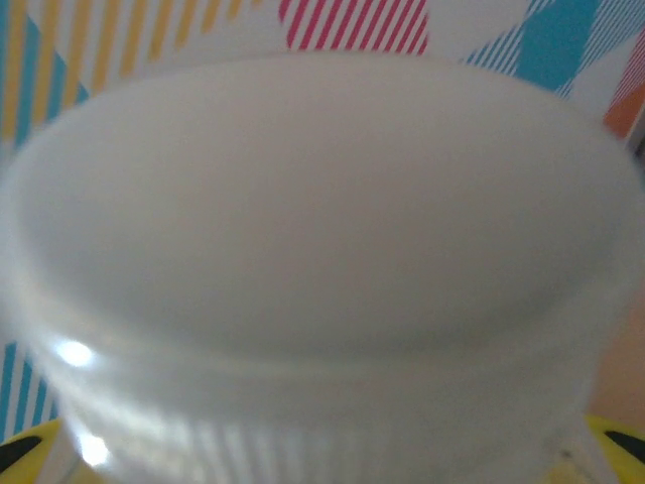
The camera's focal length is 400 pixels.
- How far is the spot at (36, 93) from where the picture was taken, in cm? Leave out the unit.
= 14.8
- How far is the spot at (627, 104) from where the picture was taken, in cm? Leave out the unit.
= 46.7
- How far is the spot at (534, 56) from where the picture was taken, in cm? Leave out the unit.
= 30.3
